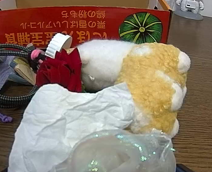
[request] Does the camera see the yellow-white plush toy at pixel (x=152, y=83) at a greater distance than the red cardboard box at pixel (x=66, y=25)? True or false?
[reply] false
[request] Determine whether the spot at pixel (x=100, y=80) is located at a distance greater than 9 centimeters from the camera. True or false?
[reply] true
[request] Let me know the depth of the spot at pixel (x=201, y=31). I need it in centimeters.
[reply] 46.5 centimeters
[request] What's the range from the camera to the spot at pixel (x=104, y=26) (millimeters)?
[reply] 305 millimeters
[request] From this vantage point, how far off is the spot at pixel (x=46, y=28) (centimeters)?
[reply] 31.0 centimeters
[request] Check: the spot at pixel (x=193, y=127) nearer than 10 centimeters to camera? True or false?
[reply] false
